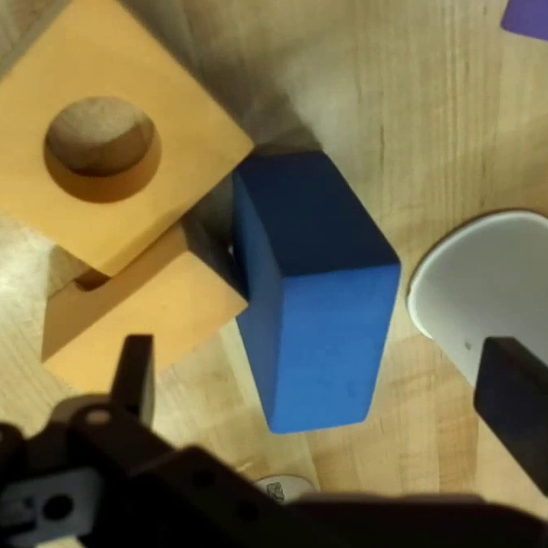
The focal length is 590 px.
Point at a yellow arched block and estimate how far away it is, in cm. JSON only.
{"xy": [88, 55], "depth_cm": 17.5}
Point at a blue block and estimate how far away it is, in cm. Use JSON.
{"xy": [318, 261], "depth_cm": 18.3}
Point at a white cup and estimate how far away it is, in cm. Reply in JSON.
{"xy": [502, 284], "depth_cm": 25.4}
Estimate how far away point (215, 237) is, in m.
0.25
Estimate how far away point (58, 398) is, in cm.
29.9
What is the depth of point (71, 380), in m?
0.24
